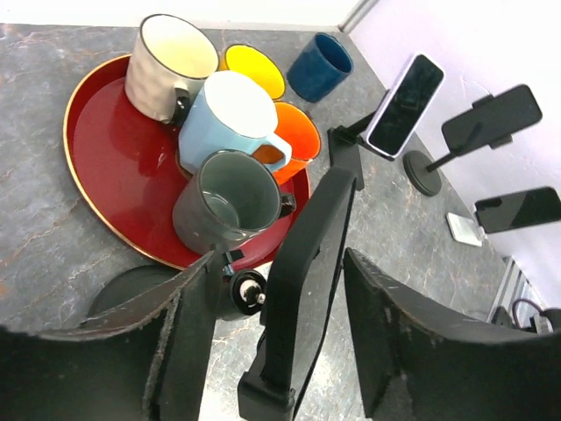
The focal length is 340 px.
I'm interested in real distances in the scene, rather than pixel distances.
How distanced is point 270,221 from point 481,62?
0.70 metres

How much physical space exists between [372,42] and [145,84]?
700mm

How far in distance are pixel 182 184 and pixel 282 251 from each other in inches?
12.48

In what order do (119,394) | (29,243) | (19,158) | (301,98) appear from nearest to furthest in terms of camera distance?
1. (119,394)
2. (29,243)
3. (19,158)
4. (301,98)

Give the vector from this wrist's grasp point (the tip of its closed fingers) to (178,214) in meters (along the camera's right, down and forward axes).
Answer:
(-0.108, -0.016, 0.202)

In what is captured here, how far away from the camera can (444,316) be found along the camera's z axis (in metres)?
0.07

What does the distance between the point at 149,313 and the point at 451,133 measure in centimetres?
69.2

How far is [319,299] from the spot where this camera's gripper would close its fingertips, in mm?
26

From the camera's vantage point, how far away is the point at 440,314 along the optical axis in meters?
0.08

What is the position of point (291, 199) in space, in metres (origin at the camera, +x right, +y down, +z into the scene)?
(0.007, -0.014, 0.382)

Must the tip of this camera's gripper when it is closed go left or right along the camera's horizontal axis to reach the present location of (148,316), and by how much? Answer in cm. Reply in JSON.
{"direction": "left", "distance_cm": 2.9}

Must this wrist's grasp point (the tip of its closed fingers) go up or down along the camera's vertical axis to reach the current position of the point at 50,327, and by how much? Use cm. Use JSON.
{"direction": "down", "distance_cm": 7.5}

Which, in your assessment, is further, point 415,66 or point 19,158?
point 415,66

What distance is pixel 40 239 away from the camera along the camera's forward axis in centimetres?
29.8

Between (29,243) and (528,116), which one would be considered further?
(528,116)

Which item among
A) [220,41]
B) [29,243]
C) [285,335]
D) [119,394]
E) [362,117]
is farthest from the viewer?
[362,117]

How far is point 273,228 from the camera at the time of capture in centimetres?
44.9

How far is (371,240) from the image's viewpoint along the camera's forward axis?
1.848ft

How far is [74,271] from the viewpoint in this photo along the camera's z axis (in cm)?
30.2

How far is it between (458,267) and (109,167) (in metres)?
0.65

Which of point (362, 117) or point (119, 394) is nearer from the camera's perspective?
point (119, 394)

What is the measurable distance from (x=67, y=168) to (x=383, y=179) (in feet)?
1.72

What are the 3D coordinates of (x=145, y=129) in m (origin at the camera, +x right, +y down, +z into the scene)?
(-0.165, -0.097, 0.404)

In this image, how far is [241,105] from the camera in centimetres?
34.6

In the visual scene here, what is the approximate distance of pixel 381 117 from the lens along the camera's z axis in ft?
1.69

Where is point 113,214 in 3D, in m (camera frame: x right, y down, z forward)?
(-0.171, 0.003, 0.339)

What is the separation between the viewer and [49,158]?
33.0cm
